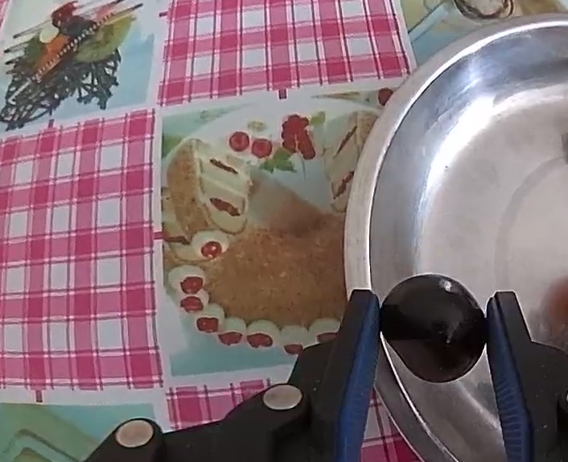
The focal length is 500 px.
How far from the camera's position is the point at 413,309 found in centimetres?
10.9

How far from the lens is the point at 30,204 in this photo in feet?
0.705

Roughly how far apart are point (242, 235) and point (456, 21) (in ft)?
0.495

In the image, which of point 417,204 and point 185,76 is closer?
point 417,204

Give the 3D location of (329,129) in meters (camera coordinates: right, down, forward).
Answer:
(0.019, -0.043, 0.209)

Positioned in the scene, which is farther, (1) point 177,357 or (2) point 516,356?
(1) point 177,357

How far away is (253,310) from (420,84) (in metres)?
0.106

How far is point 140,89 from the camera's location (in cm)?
22.8

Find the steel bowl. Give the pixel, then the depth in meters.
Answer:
(371, 171), 0.166 meters

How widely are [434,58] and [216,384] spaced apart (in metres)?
0.152

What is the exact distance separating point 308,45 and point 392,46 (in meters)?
0.041

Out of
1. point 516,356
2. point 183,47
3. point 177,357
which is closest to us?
point 516,356

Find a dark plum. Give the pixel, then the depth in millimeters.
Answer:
[433, 332], 106 millimeters

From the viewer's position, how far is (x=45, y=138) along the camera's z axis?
22.6 cm

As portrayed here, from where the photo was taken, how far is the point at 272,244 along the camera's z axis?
0.196 meters

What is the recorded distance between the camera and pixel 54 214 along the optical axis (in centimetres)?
21.2

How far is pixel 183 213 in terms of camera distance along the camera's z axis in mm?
205

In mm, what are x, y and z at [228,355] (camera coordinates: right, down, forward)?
(-22, 47, 183)

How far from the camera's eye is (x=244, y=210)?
0.663 ft
